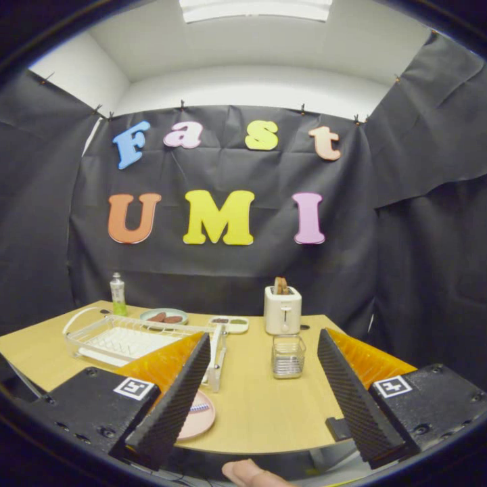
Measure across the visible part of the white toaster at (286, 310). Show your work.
True size ≈ 12.7 cm
Endpoints: (264, 310), (301, 310)
Size in the image = 301 - 264 = 37 px
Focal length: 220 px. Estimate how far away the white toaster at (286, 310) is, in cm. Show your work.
Depth = focal length × true size / size in the image = 220 × 12.7 / 37 = 75.5 cm
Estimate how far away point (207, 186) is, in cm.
107.6
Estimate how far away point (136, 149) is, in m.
1.021
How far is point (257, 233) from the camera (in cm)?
110.0
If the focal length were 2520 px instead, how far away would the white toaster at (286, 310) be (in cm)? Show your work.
Depth = focal length × true size / size in the image = 2520 × 12.7 / 37 = 865.0 cm
